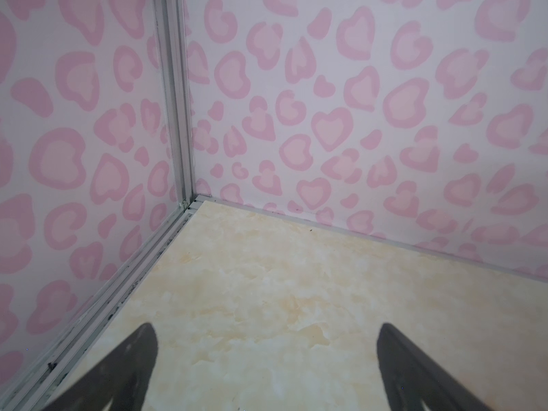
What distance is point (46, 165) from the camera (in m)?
0.254

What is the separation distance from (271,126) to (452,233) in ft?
1.383

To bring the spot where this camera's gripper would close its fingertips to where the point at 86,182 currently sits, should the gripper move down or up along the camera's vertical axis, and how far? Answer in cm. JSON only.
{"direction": "up", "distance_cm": 8.1}

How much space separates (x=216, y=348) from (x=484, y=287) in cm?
46.9

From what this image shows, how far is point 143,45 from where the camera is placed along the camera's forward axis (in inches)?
13.84

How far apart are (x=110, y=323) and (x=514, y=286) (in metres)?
0.666

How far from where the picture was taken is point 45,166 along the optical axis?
25.3 cm

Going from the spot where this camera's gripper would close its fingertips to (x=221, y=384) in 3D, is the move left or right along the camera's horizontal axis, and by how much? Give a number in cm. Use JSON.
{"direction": "left", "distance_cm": 5.5}

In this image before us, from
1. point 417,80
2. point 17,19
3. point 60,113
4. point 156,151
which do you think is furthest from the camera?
point 156,151

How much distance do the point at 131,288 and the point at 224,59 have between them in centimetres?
39.3

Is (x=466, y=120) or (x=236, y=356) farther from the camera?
(x=466, y=120)

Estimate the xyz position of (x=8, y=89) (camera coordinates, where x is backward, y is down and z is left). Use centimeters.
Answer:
(-20.9, -10.4, 25.5)

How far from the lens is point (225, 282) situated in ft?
1.181

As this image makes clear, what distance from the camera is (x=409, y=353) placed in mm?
75

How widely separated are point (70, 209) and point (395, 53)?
20.02 inches

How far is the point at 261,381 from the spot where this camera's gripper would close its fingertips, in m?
0.222

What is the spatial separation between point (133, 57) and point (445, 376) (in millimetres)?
456

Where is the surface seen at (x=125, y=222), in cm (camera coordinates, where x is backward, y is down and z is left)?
(-39.5, 2.9, 26.3)

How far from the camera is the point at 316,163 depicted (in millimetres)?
468

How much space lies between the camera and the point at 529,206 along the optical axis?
43.2 centimetres

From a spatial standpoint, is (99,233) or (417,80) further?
(417,80)

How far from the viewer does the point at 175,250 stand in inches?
15.59

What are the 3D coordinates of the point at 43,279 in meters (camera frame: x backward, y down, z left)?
(-0.274, 0.086, 0.289)

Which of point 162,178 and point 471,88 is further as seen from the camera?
point 162,178

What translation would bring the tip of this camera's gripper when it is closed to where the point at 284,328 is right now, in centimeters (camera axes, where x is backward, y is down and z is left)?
(-22.3, 10.8, -1.9)

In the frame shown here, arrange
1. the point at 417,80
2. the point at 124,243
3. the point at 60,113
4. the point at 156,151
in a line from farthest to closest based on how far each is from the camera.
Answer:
the point at 156,151 > the point at 124,243 > the point at 417,80 > the point at 60,113

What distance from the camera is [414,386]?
2.87 inches
